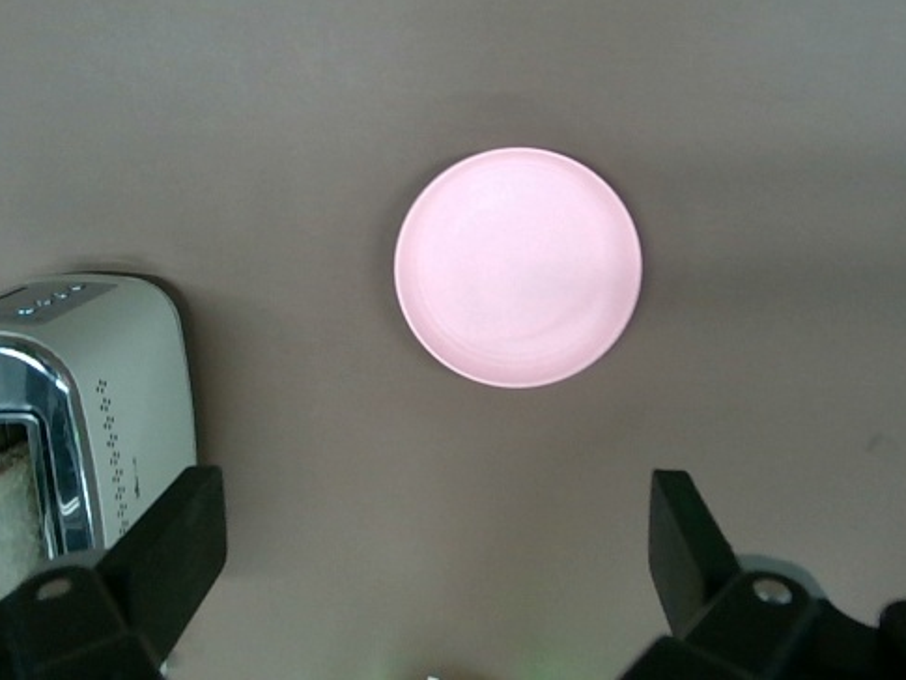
Tell me whether the toaster at column 62, row 367 sits left of the fingers.
Yes.
how far forward along the gripper's axis is the pink plate at column 520, row 255 relative to the finger tips
Round it.
45 cm.
Say whether the arm needs to shift left or right to align with the pink plate at column 520, row 255.
Right.
What's the range from the camera to the toaster at column 62, row 367? Round it.
46 cm.
